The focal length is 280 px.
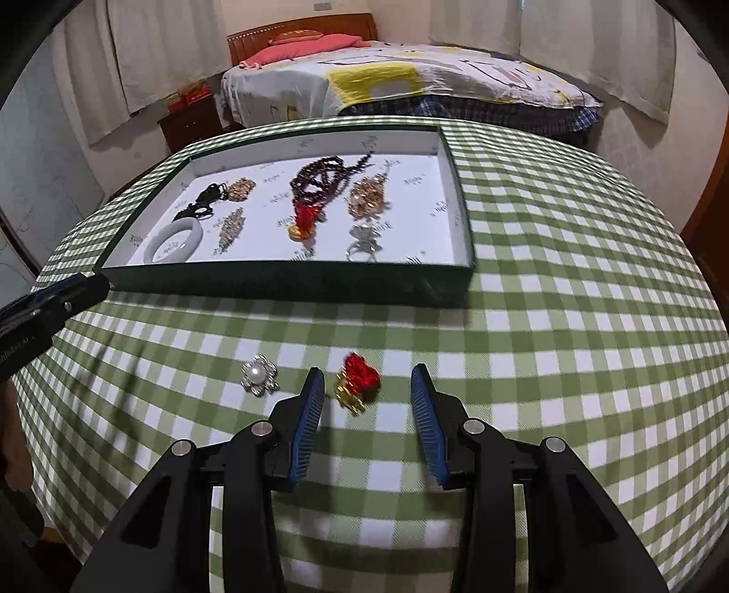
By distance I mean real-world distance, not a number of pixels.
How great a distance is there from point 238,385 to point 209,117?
225.1 cm

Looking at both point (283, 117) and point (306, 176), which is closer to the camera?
point (306, 176)

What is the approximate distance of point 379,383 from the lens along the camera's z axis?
0.14 m

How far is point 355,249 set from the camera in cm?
19.0

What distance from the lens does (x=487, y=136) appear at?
1.158ft

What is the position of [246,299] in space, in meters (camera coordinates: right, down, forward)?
(-0.081, -0.004, 0.175)

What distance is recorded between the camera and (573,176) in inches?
10.08

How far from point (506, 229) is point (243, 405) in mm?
220

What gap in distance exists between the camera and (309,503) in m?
0.10

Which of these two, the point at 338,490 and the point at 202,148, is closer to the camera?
the point at 338,490

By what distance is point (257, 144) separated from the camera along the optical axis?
0.28m

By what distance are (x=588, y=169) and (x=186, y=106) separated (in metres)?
2.29

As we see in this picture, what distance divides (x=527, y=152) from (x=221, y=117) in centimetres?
246.5

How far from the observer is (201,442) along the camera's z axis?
120 mm

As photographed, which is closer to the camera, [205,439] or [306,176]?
[205,439]

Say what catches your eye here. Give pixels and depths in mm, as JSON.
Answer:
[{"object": "green-walled tray", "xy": [291, 281], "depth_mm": 152}, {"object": "pearl flower brooch", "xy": [259, 375], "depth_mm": 136}]

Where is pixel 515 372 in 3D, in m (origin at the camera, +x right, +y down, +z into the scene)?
(0.079, 0.036, 0.132)

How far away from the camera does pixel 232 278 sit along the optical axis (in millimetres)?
157
